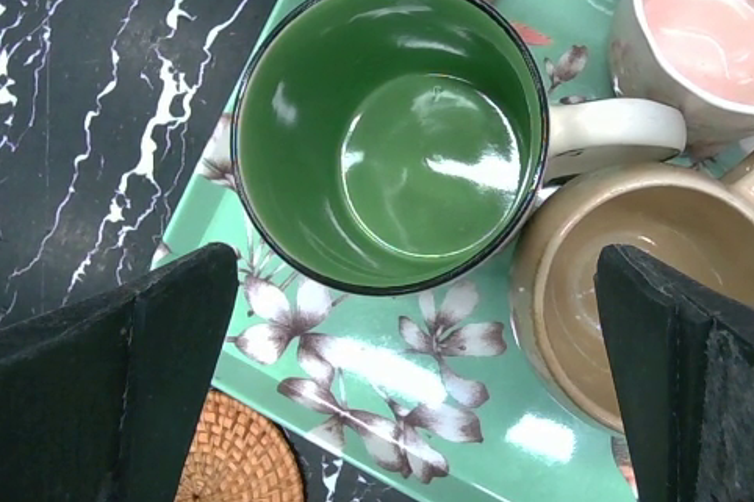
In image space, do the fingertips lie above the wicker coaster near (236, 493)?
Yes.
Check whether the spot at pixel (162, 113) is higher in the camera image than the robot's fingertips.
Yes.
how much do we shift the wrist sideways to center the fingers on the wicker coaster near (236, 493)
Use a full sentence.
The horizontal offset in the image from the tool tip to the wicker coaster near (236, 493) is 9.5 centimetres to the left.
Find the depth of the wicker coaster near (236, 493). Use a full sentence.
The wicker coaster near (236, 493) is at a depth of 29.7 centimetres.
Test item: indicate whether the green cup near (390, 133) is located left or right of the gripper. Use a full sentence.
With respect to the fingers, the green cup near (390, 133) is located on the left.
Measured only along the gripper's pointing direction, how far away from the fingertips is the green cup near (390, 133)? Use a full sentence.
Looking down the gripper's axis, the fingertips are behind the green cup near (390, 133) by 12.2 centimetres.
